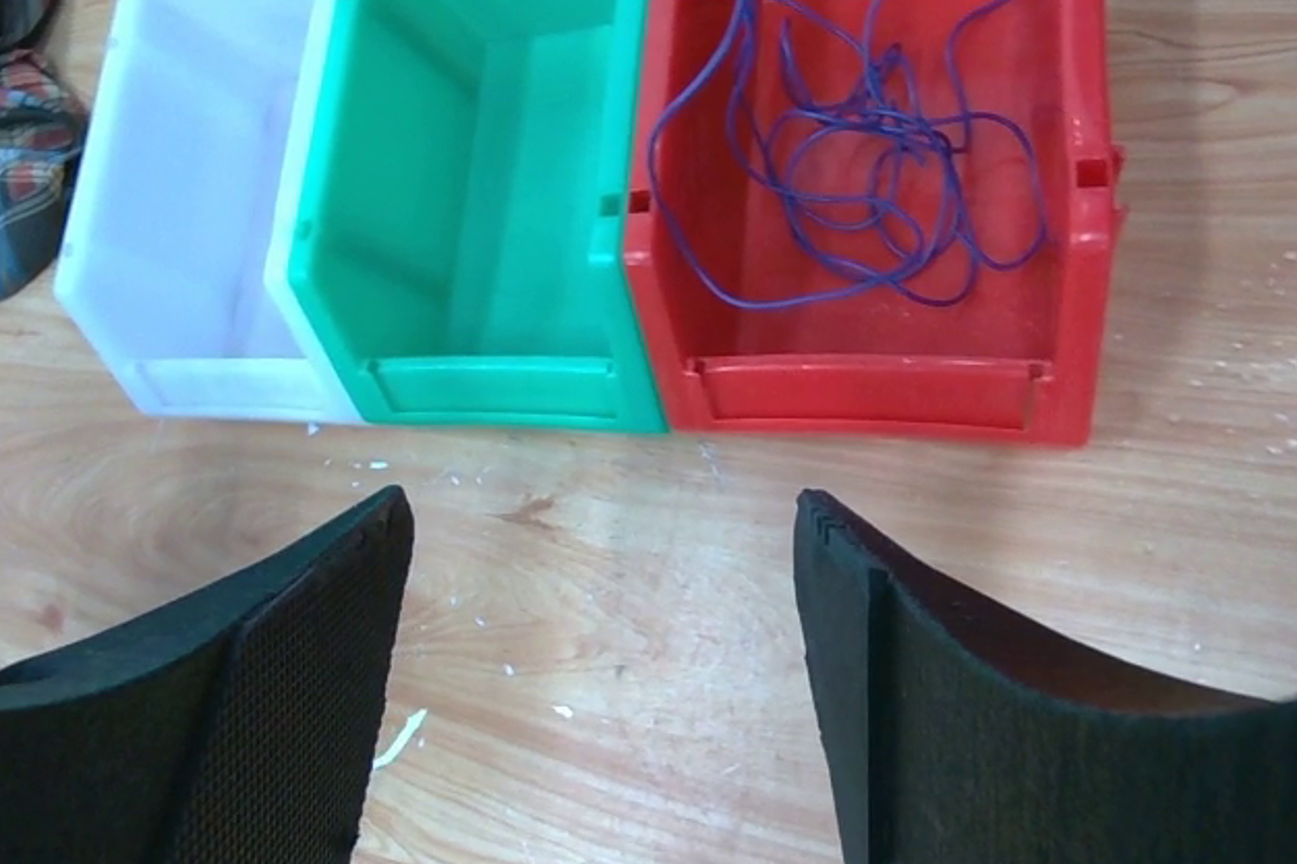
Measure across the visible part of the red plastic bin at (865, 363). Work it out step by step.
True span ≈ 12.0 cm
Edge pixels: (635, 174), (1117, 174)
Apparent span = 1117 − 635 = 482 px
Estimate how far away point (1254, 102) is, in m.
0.26
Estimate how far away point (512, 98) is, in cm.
37.0
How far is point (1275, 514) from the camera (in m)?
0.24
